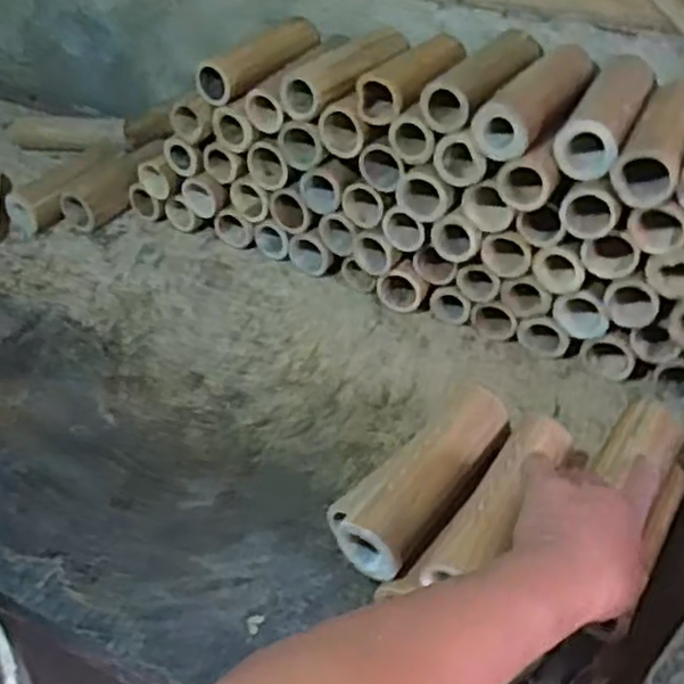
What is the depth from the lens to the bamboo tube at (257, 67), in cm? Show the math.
Edges: (197, 92), (318, 30)
True size parallel to the image plane ~ 16.0 cm
Size in the image = sqrt((318 - 197)**2 + (92 - 30)**2) = 136 px
Focal length ~ 800 px
Distance from the camera = focal length * true size / size in the image = 800 * 16.0 / 136 = 94.1 cm
